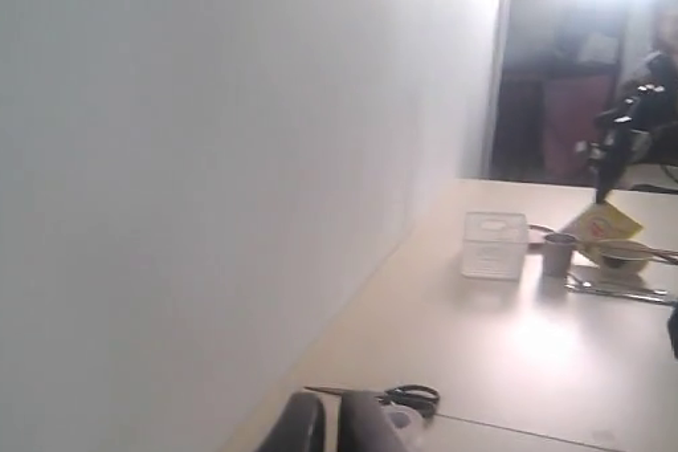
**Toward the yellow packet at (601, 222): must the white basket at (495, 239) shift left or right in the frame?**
right

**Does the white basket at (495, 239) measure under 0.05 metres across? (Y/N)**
N

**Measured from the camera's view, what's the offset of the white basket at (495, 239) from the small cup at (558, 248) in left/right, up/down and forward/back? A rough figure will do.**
0.12 metres to the left; 0.02 metres up; 0.00 metres back

